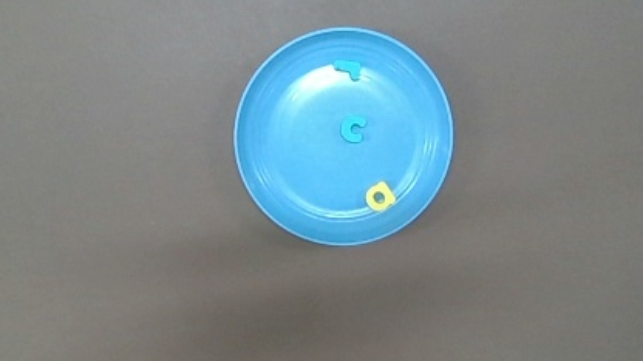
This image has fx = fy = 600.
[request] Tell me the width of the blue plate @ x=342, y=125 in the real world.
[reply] The blue plate @ x=342, y=125: about 0.197m.
